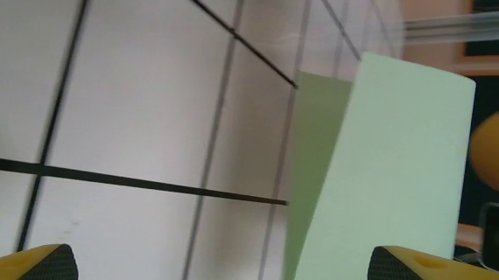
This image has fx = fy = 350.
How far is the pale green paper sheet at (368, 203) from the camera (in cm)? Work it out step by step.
Actual size ≈ 8.3 cm
Edges: (291, 194), (457, 214)
Size in pixels = √((457 − 291)² + (214 − 194)²) = 167 px
Depth = focal length × actual size ÷ size in pixels = 350 × 8.3 ÷ 167 = 17.4 cm
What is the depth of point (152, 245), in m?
0.175
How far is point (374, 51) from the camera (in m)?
0.523
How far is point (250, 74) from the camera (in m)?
0.237
